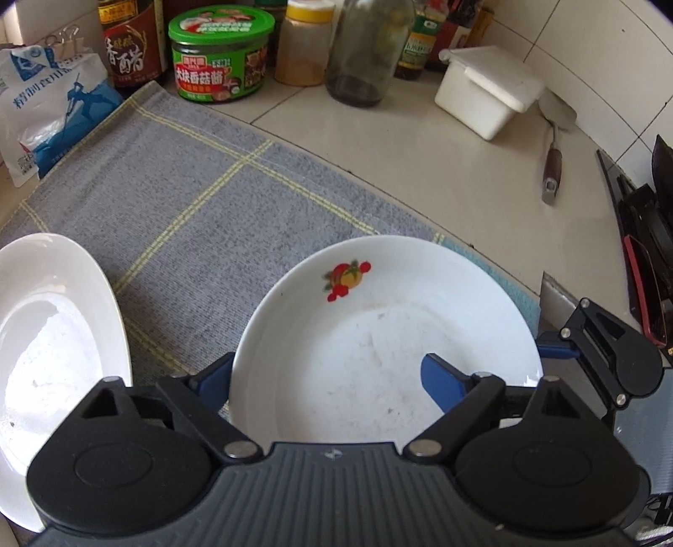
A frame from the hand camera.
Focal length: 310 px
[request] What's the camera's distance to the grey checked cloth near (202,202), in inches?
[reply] 8.0 inches.
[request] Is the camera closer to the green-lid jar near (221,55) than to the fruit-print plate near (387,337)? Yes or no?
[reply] No.
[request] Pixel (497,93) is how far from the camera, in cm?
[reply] 25.8 centimetres.
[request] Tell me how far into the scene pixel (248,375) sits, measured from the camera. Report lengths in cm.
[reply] 12.9 centimetres.
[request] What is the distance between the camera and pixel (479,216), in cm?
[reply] 25.8 centimetres.
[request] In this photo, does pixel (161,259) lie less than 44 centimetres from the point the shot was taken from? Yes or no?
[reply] Yes.
